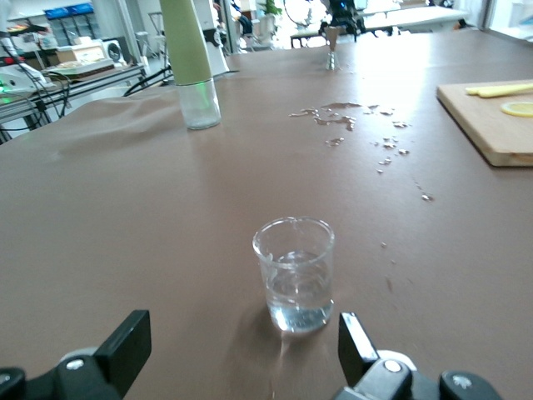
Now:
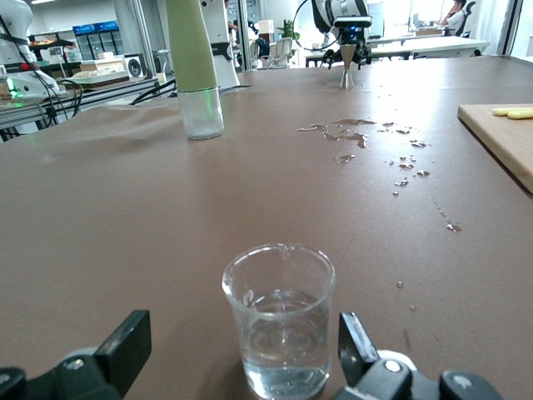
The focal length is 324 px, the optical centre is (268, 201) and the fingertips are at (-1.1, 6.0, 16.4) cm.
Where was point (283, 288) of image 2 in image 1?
[295, 250]
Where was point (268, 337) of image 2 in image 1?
[287, 283]
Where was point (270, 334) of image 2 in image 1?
[288, 281]
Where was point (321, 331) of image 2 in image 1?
[324, 278]
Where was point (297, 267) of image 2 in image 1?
[305, 233]
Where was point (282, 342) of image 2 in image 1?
[296, 288]
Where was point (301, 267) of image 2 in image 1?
[307, 233]
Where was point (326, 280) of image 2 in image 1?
[327, 241]
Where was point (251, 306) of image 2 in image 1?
[275, 260]
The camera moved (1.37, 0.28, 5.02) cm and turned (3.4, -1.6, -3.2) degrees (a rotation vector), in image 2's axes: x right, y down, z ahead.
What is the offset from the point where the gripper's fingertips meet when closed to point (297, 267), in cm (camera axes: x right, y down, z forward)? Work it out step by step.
In image 1: (305, 233)
Lens distortion: small, but the shift is too small to rely on once the turn is undone
Estimated depth ≈ 21.6 cm
Right of the camera = (x − centre x) × depth ÷ focal length = (297 − 268) × 21.6 ÷ 324 = 1.9 cm
Down from the camera = (y − centre y) × depth ÷ focal length = (267 − 201) × 21.6 ÷ 324 = 4.4 cm
Offset = (right, down, depth) − fingertips = (1.9, 4.4, 21.6) − (-1.1, 6.0, 16.4) = (3.0, -1.6, 5.2) cm
Would closing now pinch that exact spot? no
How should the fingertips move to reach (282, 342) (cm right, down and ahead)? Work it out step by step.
In image 1: (296, 288)
Lens distortion: small
With the camera's turn undone = (296, 288) rotated by (-3.4, 1.6, 3.2) degrees = (300, 311)
Parallax in y = 311 − 342 = -31 px
Pixels from centre = 311 − 201 = 110 px
Depth = (focal length × move down − pixels from centre × move ahead) ÷ parallax = (324 × 0.28 − 110 × 5.02) ÷ (-31) = (90.72 − 552.2) ÷ (-31) = -461.48 ÷ (-31) = 14.9 cm
Right of the camera = (x − centre x) × depth ÷ focal length = (282 − 268) × 14.9 ÷ 324 = 0.6 cm
Down from the camera = (y − centre y) × depth ÷ focal length = (342 − 201) × 14.9 ÷ 324 = 6.5 cm
Offset = (right, down, depth) − fingertips = (0.6, 6.5, 14.9) − (-1.1, 6.0, 16.4) = (1.7, 0.5, -1.5) cm
Would closing now pinch that exact spot? yes
